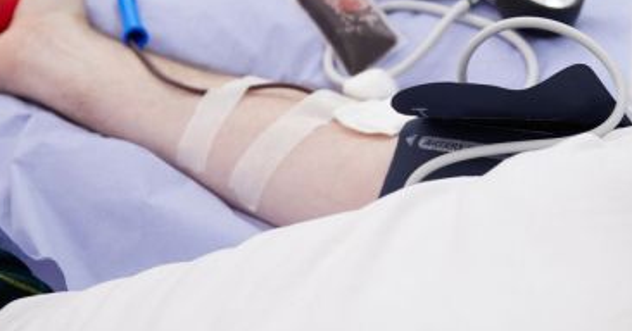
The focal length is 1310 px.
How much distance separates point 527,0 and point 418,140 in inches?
9.9

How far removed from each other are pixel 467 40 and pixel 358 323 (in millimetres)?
592

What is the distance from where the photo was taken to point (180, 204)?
1.23 meters

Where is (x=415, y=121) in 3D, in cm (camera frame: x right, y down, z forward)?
(9, -4, 116)

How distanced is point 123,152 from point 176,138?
0.19 feet

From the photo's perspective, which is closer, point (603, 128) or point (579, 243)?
point (579, 243)

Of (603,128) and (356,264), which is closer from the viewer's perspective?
(356,264)

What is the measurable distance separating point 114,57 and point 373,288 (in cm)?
61

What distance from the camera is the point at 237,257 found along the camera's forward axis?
3.13ft

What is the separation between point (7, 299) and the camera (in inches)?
43.9

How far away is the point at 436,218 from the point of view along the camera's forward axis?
906mm

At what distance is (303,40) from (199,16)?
0.38 ft

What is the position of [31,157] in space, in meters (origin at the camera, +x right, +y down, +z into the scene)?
(-0.27, -0.01, 1.27)

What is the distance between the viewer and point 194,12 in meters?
1.43

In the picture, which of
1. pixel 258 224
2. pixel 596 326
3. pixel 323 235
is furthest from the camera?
pixel 258 224

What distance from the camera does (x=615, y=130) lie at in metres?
1.07

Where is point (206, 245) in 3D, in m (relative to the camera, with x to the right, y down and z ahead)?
(-0.10, 0.07, 1.21)

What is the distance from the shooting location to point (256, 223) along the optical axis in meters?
1.26

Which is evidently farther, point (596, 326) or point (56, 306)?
point (56, 306)

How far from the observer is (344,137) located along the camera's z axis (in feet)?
4.06

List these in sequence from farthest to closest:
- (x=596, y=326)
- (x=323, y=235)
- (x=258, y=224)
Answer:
1. (x=258, y=224)
2. (x=323, y=235)
3. (x=596, y=326)

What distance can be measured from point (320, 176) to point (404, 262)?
0.35 meters

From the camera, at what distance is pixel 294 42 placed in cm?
141
